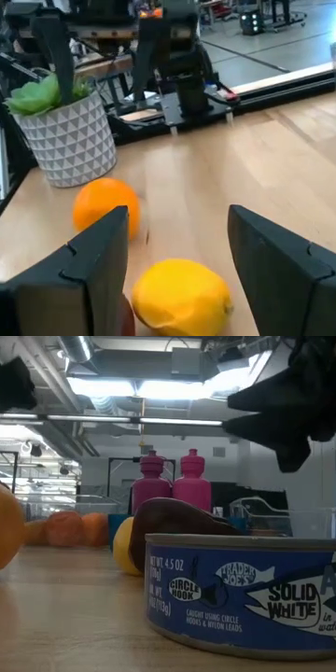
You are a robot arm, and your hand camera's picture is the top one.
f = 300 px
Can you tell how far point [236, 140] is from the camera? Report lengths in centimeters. ~49.2 centimeters
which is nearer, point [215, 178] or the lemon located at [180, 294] the lemon located at [180, 294]
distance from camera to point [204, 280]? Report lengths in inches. ~8.3 inches
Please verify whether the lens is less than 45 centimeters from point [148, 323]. yes
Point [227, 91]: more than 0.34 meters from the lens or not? yes
